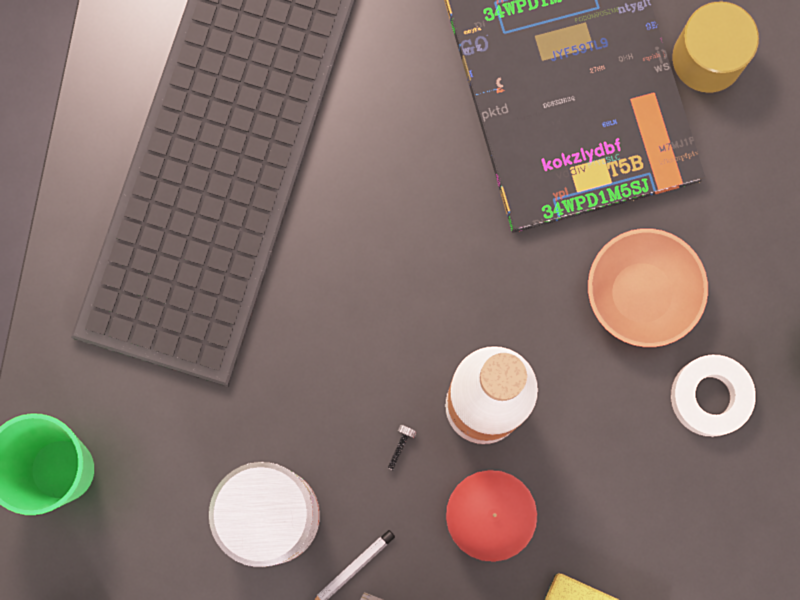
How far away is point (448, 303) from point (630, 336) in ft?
0.480

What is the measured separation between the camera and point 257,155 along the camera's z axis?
3.991 feet

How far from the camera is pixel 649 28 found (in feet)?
4.050

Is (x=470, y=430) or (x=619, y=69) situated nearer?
(x=470, y=430)

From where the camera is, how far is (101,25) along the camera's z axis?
125.0cm

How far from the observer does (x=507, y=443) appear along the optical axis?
1199 millimetres

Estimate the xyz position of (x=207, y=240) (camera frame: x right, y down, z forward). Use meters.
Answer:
(-0.153, -0.047, 1.206)

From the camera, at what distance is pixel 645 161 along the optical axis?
1.217 m

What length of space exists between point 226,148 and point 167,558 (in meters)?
0.327

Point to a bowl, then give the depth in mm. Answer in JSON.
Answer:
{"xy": [648, 287], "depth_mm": 1214}

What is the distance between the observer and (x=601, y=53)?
123.1cm

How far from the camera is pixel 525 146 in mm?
1219

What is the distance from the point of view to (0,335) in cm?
199.5

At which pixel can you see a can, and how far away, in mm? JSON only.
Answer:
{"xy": [263, 514], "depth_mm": 1081}

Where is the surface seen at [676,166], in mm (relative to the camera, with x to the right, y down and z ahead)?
(222, -107, 1217)

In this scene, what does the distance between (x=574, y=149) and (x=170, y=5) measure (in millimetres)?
353

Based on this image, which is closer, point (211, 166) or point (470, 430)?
point (470, 430)

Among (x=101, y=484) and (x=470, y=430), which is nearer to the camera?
(x=470, y=430)

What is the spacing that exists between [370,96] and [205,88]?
0.134 m
